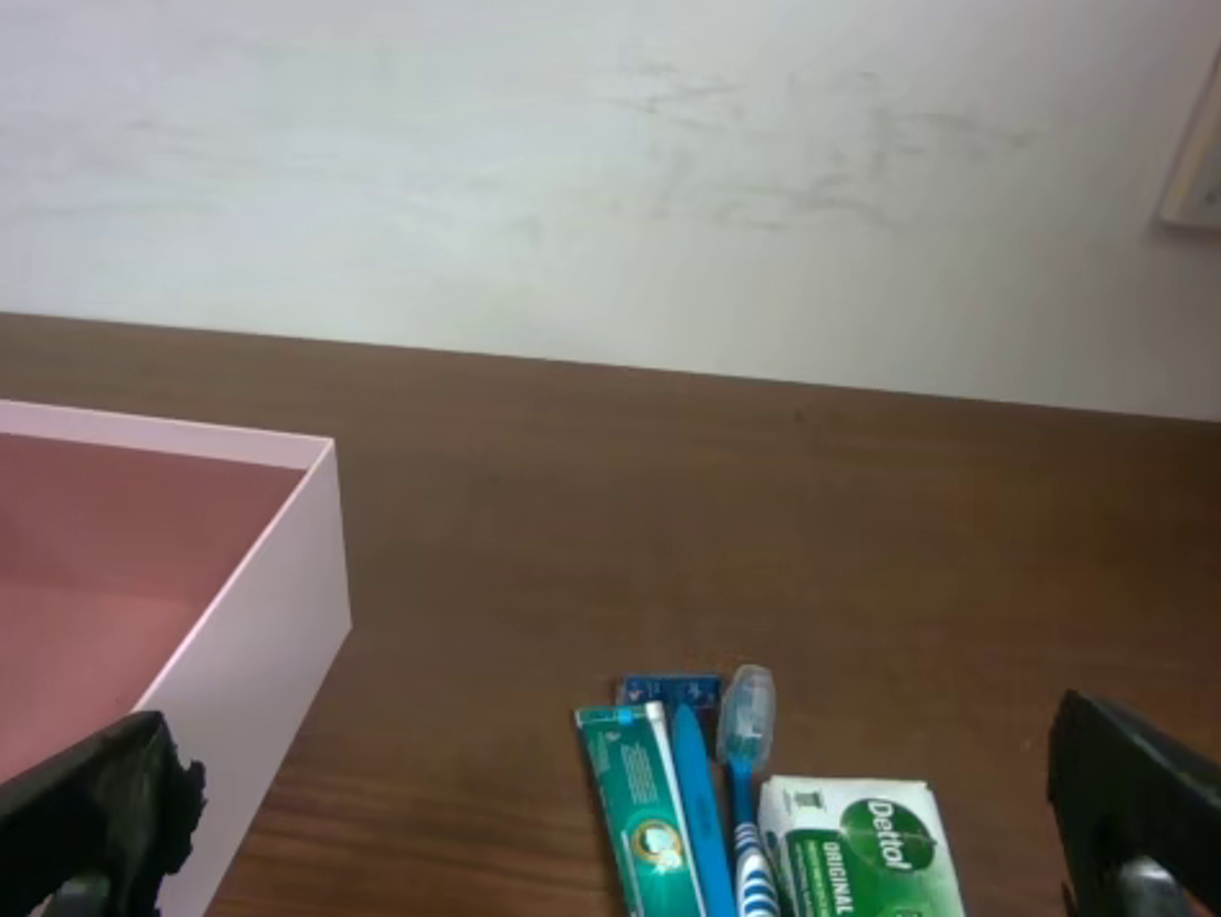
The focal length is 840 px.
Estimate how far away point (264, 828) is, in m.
0.27
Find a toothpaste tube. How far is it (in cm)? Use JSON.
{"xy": [624, 732], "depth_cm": 30.6}
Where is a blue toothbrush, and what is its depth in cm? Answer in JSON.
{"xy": [750, 699], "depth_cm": 30.6}
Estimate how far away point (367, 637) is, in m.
0.36
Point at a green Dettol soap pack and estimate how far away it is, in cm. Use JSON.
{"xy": [853, 828], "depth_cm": 25.1}
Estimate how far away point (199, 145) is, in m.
0.58
